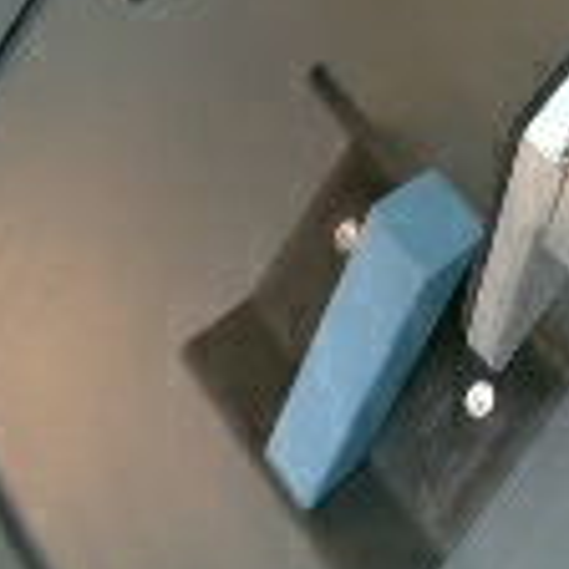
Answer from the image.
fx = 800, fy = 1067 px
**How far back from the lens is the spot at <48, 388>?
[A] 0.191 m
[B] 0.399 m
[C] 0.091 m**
B

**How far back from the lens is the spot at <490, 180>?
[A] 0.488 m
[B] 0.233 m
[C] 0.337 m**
C

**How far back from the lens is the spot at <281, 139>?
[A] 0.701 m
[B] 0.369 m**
B

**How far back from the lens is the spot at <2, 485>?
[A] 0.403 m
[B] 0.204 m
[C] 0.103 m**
A

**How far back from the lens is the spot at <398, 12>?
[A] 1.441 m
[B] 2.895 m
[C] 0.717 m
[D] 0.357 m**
D

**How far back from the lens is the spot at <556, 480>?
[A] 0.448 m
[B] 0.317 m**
B

